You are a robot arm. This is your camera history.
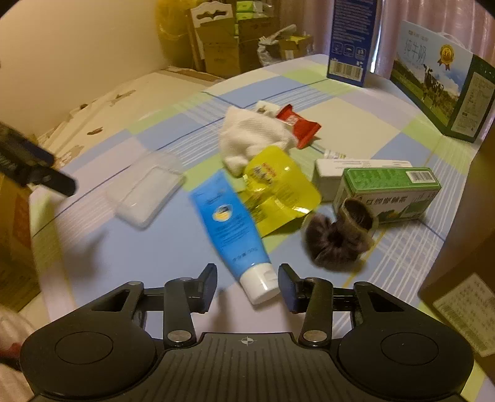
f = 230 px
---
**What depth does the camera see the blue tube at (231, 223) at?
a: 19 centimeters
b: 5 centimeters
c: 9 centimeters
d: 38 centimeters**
a

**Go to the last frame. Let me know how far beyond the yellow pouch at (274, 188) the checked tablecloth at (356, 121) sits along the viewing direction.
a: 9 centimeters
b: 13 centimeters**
b

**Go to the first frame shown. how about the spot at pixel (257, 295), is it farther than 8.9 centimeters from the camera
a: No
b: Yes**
b

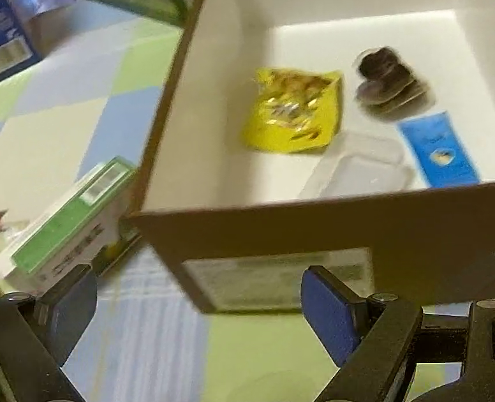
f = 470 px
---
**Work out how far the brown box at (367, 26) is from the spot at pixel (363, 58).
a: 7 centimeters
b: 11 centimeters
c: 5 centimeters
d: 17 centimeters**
b

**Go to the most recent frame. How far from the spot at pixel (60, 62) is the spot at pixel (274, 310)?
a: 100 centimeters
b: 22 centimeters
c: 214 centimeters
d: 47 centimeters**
d

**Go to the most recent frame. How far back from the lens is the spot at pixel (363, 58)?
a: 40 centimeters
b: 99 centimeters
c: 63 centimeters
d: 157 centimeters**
a

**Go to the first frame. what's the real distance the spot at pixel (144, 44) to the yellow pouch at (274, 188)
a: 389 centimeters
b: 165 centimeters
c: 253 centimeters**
b

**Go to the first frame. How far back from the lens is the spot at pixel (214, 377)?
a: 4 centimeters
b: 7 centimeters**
a

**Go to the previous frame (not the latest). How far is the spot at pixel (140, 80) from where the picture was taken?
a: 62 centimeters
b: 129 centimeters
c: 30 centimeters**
b

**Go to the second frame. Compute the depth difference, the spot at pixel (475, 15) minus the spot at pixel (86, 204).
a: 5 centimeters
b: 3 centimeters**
a

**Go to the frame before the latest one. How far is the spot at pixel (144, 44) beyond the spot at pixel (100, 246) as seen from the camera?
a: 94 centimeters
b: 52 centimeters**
a

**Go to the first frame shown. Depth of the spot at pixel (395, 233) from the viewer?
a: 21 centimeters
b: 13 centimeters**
a

